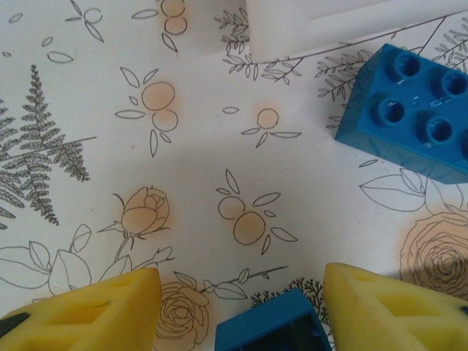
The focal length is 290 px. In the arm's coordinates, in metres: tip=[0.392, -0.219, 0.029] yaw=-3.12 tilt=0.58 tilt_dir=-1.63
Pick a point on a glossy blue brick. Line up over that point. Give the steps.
Glossy blue brick: at (405, 117)
Going straight down, the gripper lands at: (240, 273)
Gap right in the image ≈ 0.052 m
Gap up in the image ≈ 0.051 m
Image right, in the arm's axes = (cos(yaw), sin(yaw)) = (cos(-3.12), sin(-3.12)) = (-1.000, -0.022)
Image up, in the arm's axes = (-sin(yaw), cos(yaw)) = (0.022, -1.000)
Move = gap right × image right + gap up × image up = 0.052 × (-1.000, -0.022) + 0.051 × (0.022, -1.000) = (-0.051, -0.052) m
Goal = tip + move = (0.392, -0.219) + (-0.051, -0.052) = (0.341, -0.271) m
Length of the move = √((-0.051)² + (-0.052)²) = 0.073 m
Already lined up (within 0.02 m)? 0.073 ≥ 0.02, so no
